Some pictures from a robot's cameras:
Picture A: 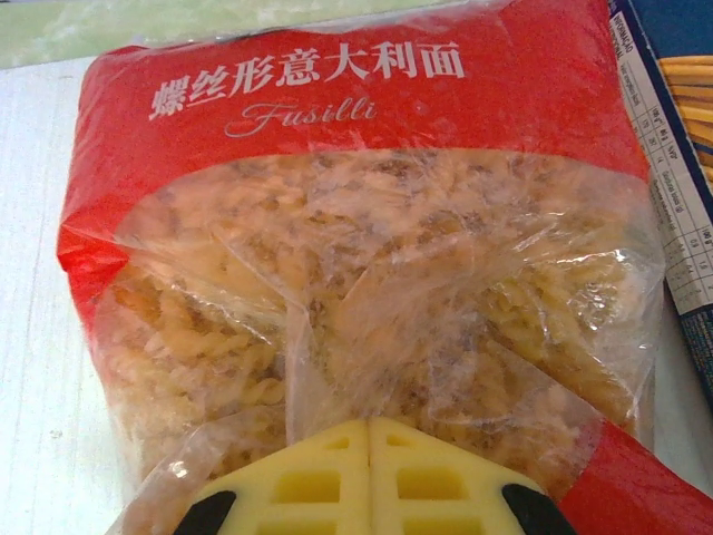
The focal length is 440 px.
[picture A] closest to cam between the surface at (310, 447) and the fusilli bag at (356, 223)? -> The surface at (310, 447).
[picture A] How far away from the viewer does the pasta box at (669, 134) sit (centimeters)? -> Around 12.5 cm.
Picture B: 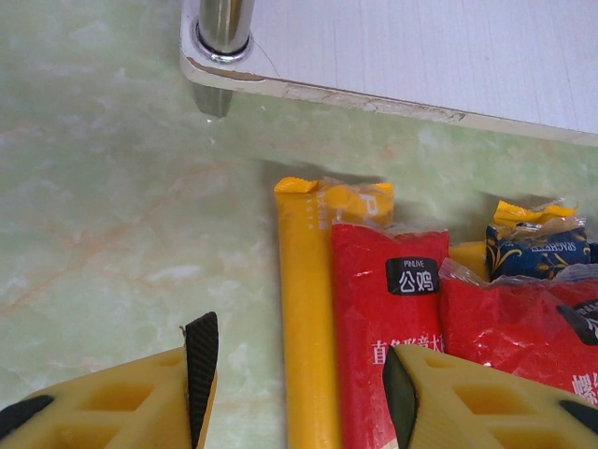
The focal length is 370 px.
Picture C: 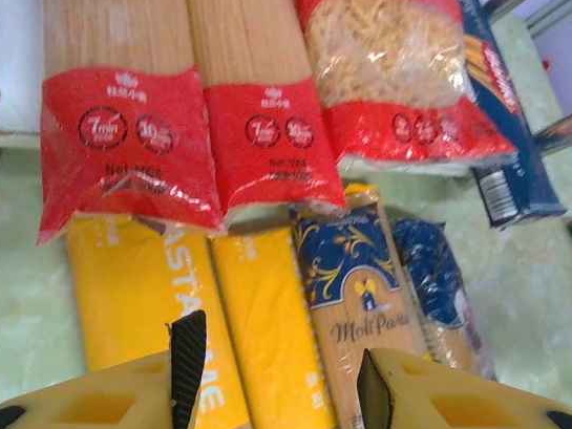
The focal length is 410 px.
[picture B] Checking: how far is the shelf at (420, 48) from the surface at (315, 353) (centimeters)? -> Around 19.3 cm.
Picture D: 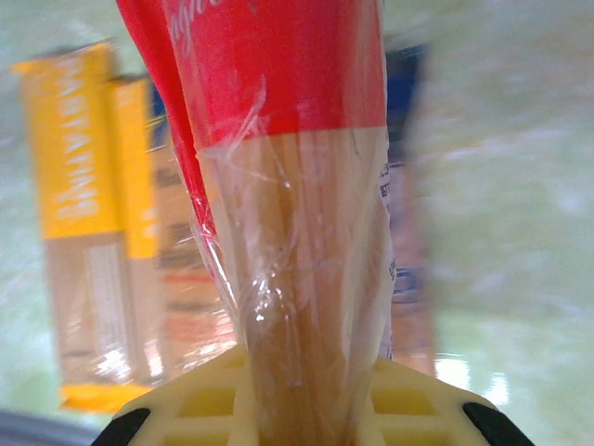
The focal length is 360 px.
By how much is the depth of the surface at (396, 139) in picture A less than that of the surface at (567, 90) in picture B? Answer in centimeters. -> 15.7 cm.
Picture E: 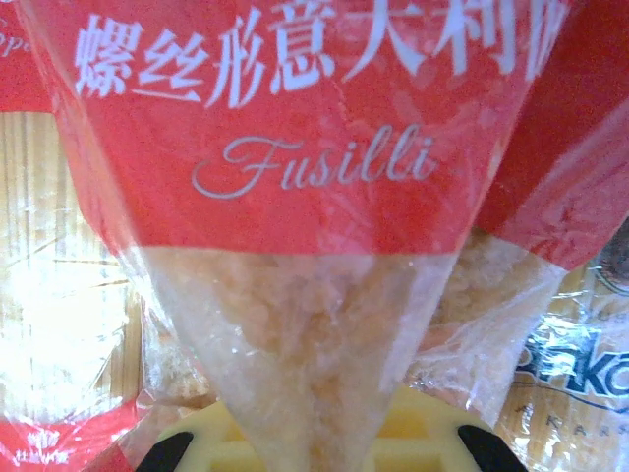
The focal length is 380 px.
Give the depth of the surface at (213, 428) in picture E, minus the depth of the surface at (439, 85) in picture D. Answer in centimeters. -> -17.9 cm.
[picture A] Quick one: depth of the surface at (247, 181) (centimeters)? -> Around 10.4 cm.
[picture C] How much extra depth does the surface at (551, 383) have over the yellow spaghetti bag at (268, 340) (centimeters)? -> Around 17.1 cm.
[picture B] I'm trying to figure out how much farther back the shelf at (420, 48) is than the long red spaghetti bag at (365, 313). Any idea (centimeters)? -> Around 3.3 cm.
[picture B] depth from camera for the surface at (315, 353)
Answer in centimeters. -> Around 20.3 cm.
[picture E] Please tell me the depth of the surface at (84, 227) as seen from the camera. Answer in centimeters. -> Around 12.8 cm.
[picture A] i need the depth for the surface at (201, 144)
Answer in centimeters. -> Around 10.7 cm.
